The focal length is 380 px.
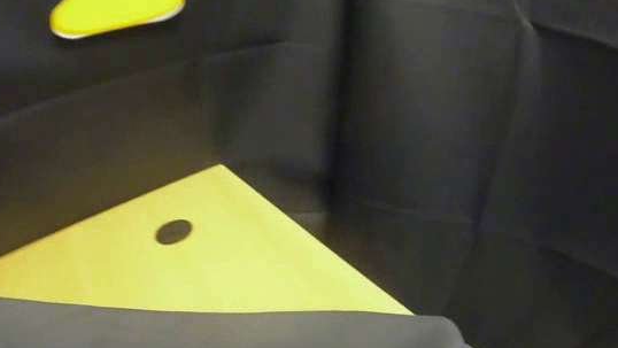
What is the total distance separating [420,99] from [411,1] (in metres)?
0.162

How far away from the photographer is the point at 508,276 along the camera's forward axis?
20.65 inches

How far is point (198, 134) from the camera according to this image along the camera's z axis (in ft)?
1.823

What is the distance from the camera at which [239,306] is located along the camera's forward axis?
32.2 cm

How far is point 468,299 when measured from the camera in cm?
57.9

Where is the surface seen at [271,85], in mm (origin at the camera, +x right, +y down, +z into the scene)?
(-57, -160, 569)

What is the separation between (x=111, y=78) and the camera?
417 mm

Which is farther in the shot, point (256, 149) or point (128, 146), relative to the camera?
point (256, 149)

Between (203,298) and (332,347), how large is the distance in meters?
0.143

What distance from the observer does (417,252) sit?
59.5 centimetres

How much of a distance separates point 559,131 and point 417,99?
0.695ft

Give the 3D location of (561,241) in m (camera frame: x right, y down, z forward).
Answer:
(0.387, 0.102, 0.458)

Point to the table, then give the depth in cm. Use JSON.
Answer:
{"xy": [184, 262], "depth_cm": 38.9}

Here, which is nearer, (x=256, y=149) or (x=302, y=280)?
(x=302, y=280)

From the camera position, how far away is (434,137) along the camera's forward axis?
51.3cm

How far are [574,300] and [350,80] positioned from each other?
551 mm

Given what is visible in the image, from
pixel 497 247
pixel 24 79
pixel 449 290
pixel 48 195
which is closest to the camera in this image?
pixel 24 79

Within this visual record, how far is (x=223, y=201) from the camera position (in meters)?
0.504
